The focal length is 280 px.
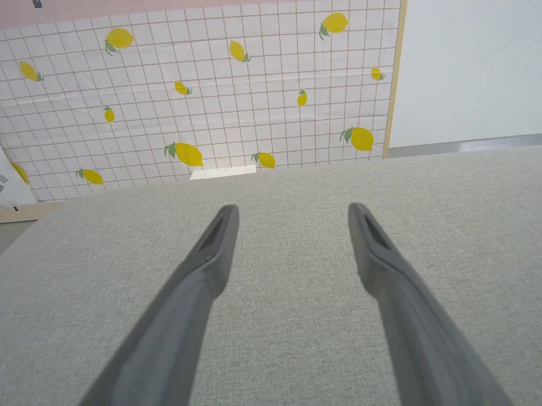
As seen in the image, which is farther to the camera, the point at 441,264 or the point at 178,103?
the point at 178,103

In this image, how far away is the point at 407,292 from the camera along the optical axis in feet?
0.222

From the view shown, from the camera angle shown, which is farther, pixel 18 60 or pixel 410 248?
pixel 18 60

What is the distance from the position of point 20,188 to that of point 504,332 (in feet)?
4.243

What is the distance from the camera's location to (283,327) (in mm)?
206

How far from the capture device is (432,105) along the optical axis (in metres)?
1.044

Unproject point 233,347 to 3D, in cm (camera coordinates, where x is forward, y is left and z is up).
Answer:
(19.9, 2.7, -10.3)

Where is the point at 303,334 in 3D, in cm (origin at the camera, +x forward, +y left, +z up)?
(20.0, -2.3, -9.5)

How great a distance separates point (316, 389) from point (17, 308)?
0.276 m

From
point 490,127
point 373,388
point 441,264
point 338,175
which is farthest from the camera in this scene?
point 490,127

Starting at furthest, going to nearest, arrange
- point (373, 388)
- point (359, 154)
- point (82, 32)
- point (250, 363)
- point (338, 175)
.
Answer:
point (359, 154)
point (82, 32)
point (338, 175)
point (250, 363)
point (373, 388)

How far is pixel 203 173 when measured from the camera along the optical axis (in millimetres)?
944

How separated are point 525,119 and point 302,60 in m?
1.078

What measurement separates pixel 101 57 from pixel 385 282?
94.1cm

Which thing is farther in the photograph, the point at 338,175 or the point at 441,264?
the point at 338,175

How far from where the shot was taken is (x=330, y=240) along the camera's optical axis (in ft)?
0.897

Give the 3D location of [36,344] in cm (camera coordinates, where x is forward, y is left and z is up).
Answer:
(22.0, 18.6, -11.3)

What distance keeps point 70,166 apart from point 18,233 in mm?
332

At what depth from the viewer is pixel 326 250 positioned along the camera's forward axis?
263 millimetres

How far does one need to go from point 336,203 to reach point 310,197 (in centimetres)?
3.5

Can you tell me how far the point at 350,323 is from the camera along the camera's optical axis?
203 mm

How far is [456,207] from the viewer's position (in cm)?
30.1

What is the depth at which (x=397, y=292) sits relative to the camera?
0.069 metres
